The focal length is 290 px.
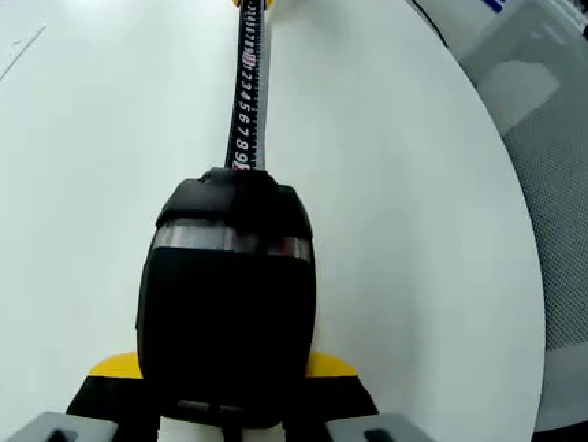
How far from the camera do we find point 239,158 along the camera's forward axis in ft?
0.537

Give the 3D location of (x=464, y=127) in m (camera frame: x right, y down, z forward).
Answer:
(0.166, -0.086, 0.231)

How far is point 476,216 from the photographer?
18.8 centimetres

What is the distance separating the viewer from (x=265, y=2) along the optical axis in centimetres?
22.8

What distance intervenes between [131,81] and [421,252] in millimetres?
248

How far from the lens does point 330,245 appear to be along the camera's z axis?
0.157 m

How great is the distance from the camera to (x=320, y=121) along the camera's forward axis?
19.6 centimetres

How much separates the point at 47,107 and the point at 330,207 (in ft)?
0.810

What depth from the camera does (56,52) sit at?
206 mm

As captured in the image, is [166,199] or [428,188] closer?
[166,199]

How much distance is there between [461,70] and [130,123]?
1.227ft

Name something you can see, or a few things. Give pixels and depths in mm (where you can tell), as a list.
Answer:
- black tape measure case [229, 299]: 67 mm
- mesh chair [575, 201]

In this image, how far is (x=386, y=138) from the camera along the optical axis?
200 mm

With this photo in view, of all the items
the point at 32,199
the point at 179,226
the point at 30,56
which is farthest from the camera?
the point at 30,56

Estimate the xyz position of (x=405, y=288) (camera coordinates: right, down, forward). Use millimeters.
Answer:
(65, 37, 154)

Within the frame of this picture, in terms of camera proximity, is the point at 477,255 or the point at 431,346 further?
the point at 477,255

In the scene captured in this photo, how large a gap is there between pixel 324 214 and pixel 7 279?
201mm

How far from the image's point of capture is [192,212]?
7.0 centimetres
